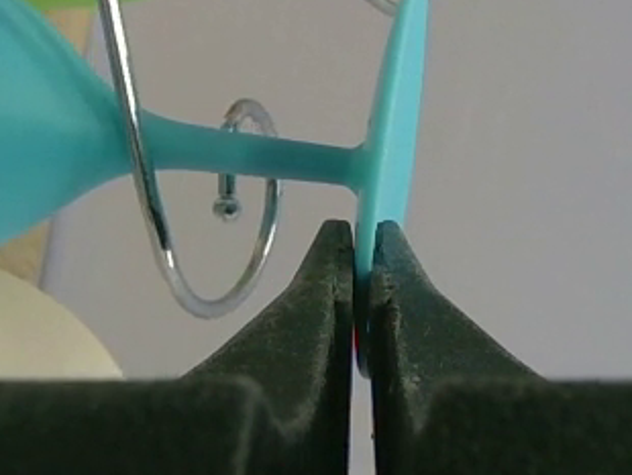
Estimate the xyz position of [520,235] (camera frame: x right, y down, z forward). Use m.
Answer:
(0.122, -0.002, 0.472)

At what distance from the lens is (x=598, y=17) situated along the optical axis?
1.452 feet

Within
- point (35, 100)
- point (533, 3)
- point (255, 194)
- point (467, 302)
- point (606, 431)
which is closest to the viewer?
point (606, 431)

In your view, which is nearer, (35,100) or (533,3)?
(35,100)

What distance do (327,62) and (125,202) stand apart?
18.9 centimetres

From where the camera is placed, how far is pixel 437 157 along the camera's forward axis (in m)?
0.490

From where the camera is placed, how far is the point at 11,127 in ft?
0.466

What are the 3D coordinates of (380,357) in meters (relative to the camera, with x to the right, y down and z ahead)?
(0.007, 0.013, 0.091)

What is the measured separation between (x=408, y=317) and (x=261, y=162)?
57mm

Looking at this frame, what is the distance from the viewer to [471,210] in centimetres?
48.4

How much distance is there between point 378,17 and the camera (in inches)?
19.71

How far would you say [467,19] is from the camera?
1.561 ft

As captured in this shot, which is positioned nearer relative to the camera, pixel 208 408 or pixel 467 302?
pixel 208 408

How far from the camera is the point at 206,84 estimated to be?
55.9cm

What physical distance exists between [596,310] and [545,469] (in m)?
0.451

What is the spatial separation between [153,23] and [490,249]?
290 mm

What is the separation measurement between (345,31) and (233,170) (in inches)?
15.08

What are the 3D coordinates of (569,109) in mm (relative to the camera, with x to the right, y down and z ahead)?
(148, -75, 454)

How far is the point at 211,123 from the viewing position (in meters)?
0.560

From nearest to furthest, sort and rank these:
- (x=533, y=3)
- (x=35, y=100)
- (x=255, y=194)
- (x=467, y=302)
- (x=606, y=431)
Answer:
(x=606, y=431) < (x=35, y=100) < (x=533, y=3) < (x=467, y=302) < (x=255, y=194)

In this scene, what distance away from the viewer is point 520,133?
0.468 meters

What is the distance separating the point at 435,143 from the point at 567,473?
46.8 centimetres
